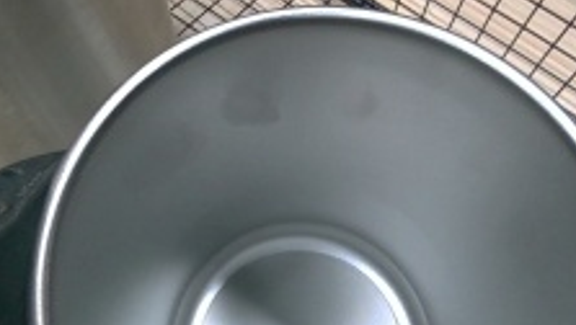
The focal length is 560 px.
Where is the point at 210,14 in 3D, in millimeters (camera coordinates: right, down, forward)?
(-35, -68, 253)

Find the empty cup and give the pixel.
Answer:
(300, 140)

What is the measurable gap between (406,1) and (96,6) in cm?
18.9

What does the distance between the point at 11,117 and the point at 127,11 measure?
3.2cm

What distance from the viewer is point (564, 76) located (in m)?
0.249

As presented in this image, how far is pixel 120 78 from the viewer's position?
0.121m

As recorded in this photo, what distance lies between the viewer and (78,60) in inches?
4.29

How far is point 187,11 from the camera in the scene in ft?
0.829

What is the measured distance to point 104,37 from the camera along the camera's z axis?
0.112m

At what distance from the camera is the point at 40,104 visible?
10.9 cm

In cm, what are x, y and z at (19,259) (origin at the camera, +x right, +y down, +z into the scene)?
(-3.4, 1.2, 7.0)

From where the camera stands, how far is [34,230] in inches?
2.89

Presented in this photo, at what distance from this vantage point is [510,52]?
25.4 centimetres
